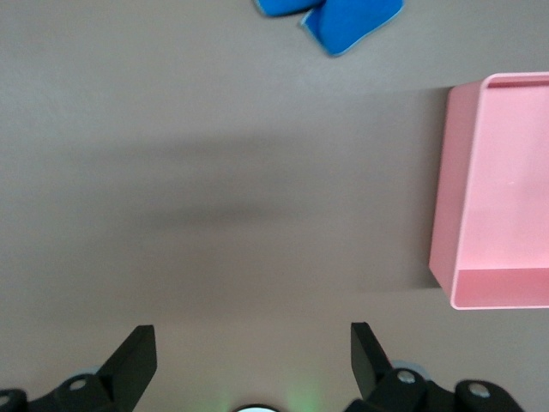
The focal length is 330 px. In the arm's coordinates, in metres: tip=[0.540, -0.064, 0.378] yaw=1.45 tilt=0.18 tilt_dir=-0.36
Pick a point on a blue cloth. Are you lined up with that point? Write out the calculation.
Blue cloth: pixel (338, 23)
Where the gripper would land: (277, 176)
Gap right in the picture ≈ 0.082 m
Gap up in the picture ≈ 0.209 m
Picture right, in the arm's axes = (cos(yaw), sin(yaw)) = (cos(1.45), sin(1.45)) = (0.121, 0.993)
Picture up, in the arm's axes = (-sin(yaw), cos(yaw)) = (-0.993, 0.121)
Move = gap right × picture right + gap up × picture up = 0.082 × (0.121, 0.993) + 0.209 × (-0.993, 0.121) = (-0.198, 0.107) m
Goal = tip + move = (0.540, -0.064) + (-0.198, 0.107) = (0.342, 0.043) m
Length of the move = √((-0.198)² + 0.107²) = 0.225 m
Lined up (within 0.02 m)? 0.225 ≥ 0.02, so no
